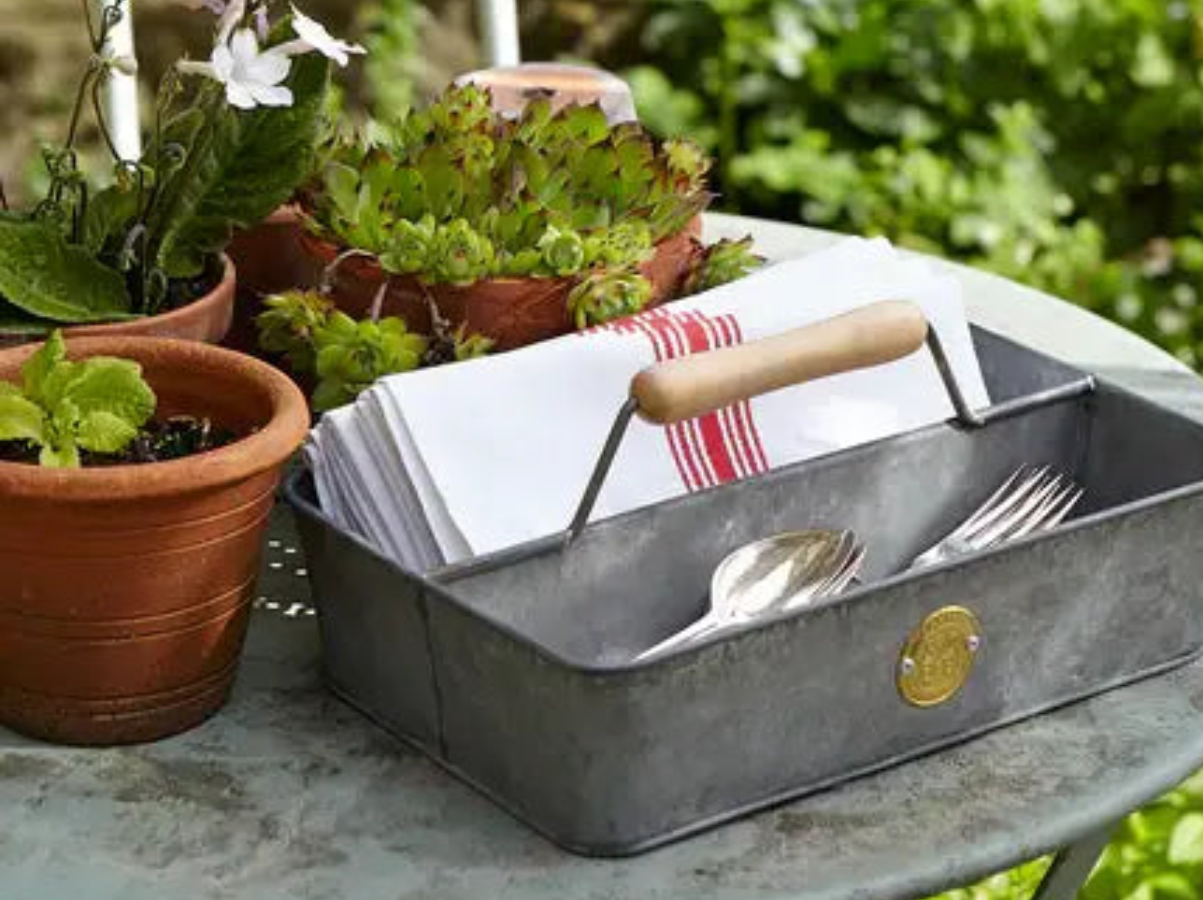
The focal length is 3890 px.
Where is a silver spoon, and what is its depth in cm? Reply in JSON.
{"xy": [772, 578], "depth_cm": 141.8}
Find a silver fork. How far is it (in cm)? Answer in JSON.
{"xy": [1008, 514], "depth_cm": 147.7}
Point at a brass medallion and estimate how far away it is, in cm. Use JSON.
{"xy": [938, 657], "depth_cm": 134.9}
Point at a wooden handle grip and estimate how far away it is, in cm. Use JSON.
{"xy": [778, 363], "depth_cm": 139.6}
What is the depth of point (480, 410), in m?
1.428
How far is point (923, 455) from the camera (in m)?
1.481
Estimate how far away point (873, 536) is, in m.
1.480
